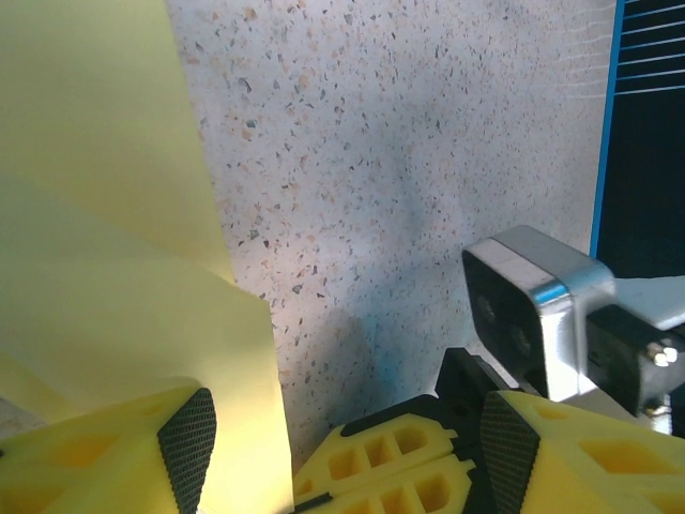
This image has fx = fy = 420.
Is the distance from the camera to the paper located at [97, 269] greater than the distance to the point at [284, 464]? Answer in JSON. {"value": false}
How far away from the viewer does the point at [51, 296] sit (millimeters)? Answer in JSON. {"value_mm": 80}
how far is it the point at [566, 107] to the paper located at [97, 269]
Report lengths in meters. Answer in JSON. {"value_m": 0.394}
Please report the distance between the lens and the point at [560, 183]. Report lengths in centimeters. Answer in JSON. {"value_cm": 37.4}
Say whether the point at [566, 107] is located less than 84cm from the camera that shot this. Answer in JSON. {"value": true}
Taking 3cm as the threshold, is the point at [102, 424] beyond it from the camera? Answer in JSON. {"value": true}
